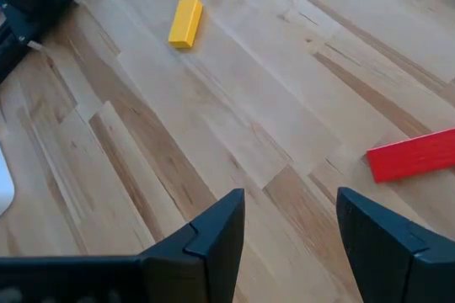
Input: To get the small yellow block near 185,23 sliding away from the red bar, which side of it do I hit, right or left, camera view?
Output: right
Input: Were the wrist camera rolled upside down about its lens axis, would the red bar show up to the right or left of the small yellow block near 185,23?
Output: left
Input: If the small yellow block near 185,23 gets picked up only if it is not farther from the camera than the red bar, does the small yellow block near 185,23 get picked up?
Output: no
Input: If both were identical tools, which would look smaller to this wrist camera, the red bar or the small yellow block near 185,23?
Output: the small yellow block
